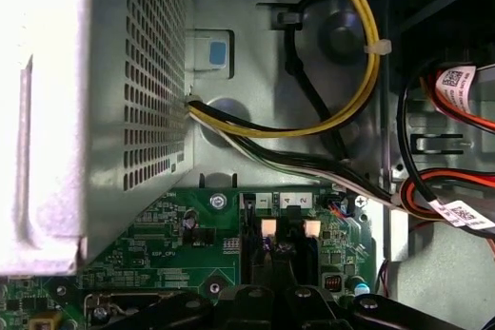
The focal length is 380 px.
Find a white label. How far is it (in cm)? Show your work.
Location: (454, 82)
Endpoints: (452, 104), (457, 67)
Apparent size = sqrt((457 - 452)^2 + (104 - 67)^2) = 37 px
True size: about 1.4 cm
Distance from the camera = focal length * true size / apparent size = 380 * 1.4 / 37 = 14.4 cm
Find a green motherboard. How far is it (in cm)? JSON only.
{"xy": [154, 260], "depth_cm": 18.8}
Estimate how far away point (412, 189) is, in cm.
17.0
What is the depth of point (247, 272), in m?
0.186
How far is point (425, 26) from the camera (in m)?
0.178
